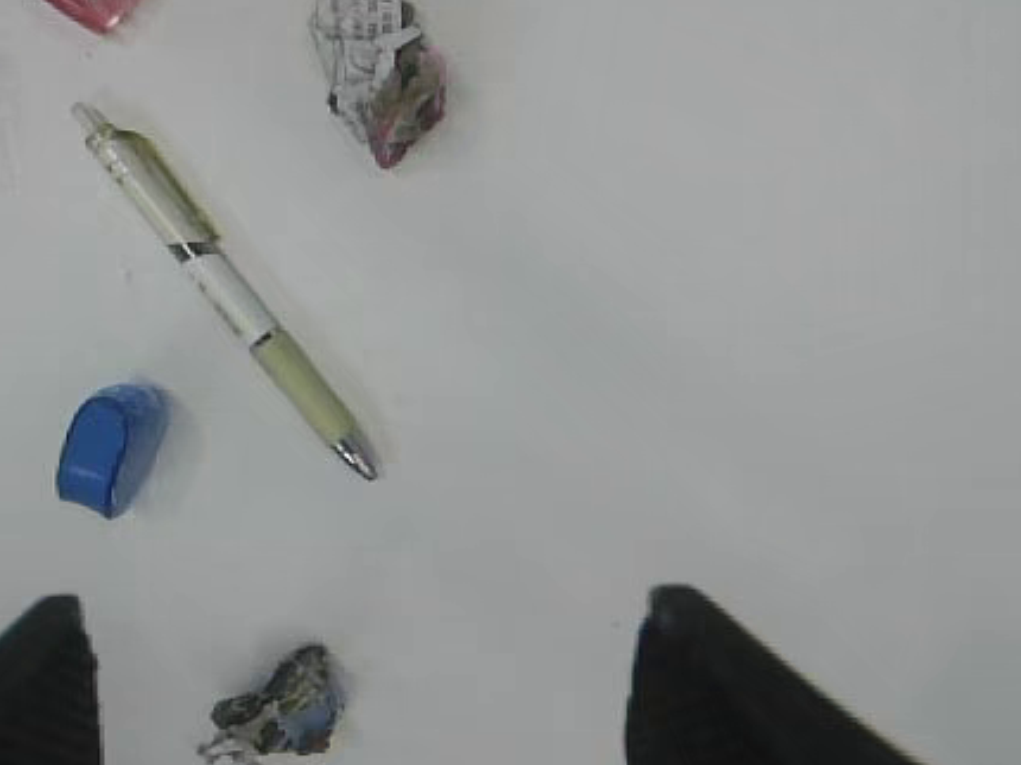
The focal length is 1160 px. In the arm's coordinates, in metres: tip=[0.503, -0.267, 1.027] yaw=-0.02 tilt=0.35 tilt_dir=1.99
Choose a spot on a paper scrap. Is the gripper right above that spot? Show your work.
Paper scrap: at (276, 711)
Spot straight below the gripper: (461, 377)
Gap right in the picture ≈ -0.052 m
Gap up in the picture ≈ -0.095 m
Picture right, in the arm's axes = (cos(yaw), sin(yaw)) = (cos(-0.02), sin(-0.02)) = (1.000, -0.020)
Picture up, in the arm's axes = (-sin(yaw), cos(yaw)) = (0.020, 1.000)
Move = gap right * picture right + gap up * picture up = -0.052 * (1.000, -0.020) + (-0.095) * (0.020, 1.000) = (-0.054, -0.094) m
New position = tip + move = (0.503, -0.267) + (-0.054, -0.094) = (0.449, -0.361) m
Length of the move = sqrt((-0.054)^2 + (-0.094)^2) = 0.108 m
Lined up (within 0.02 m)? 0.108 >= 0.02, so no
